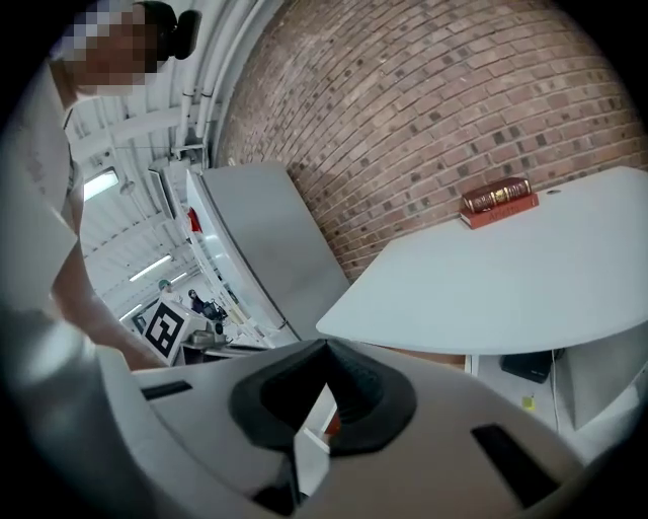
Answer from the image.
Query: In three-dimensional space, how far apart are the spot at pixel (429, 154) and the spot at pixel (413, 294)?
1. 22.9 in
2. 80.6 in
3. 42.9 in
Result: 1. 22.9 in
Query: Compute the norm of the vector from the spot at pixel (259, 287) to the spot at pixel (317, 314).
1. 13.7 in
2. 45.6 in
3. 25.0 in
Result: 1. 13.7 in
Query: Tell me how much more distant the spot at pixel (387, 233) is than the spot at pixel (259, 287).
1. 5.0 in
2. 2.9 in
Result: 1. 5.0 in
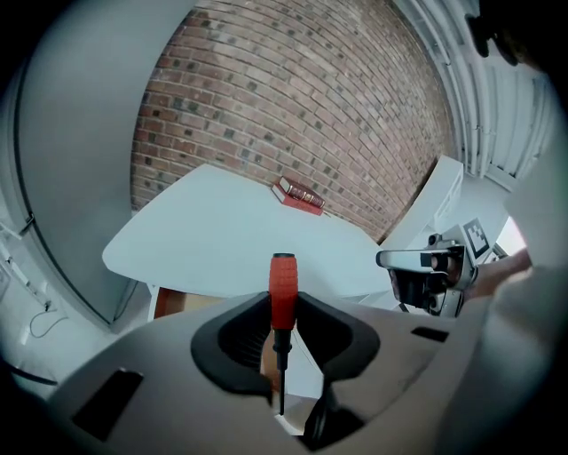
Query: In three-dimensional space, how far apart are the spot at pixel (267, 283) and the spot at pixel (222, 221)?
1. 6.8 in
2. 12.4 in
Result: 1. 6.8 in
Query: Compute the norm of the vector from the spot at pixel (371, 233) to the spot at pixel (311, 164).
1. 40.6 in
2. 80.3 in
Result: 1. 40.6 in
